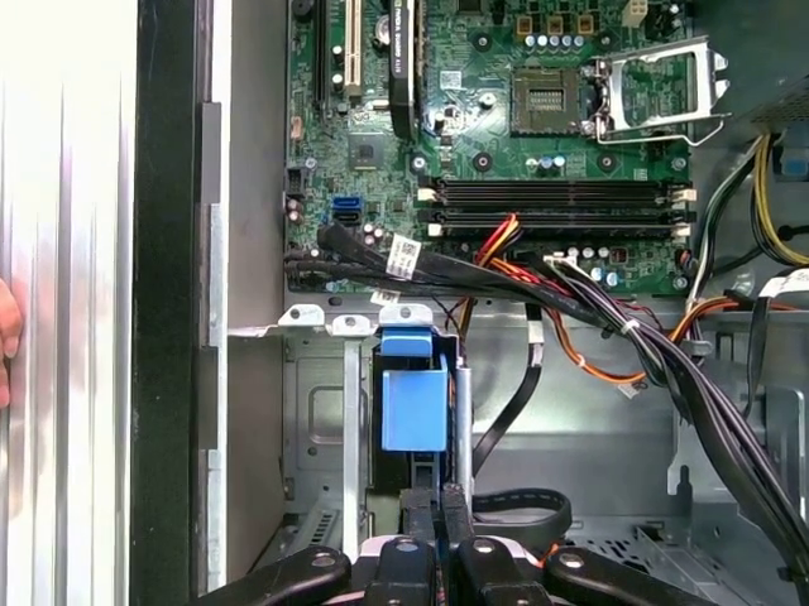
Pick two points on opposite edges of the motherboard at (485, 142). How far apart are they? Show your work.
Physical span ≈ 24.2 cm
Opposite edges: (289, 138), (688, 148)
Span in the image = √((688 - 289)² + (148 - 138)²) = 399 px
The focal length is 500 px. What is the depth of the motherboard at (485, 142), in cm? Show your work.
Distance from the camera = focal length × physical span / span in the image = 500 × 24.2 / 399 = 30.3 cm
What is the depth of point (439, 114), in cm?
29.9
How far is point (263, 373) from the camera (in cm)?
27.2
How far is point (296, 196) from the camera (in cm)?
29.9
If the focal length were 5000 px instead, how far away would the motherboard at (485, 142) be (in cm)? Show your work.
Distance from the camera = focal length × physical span / span in the image = 5000 × 24.2 / 399 = 303.3 cm
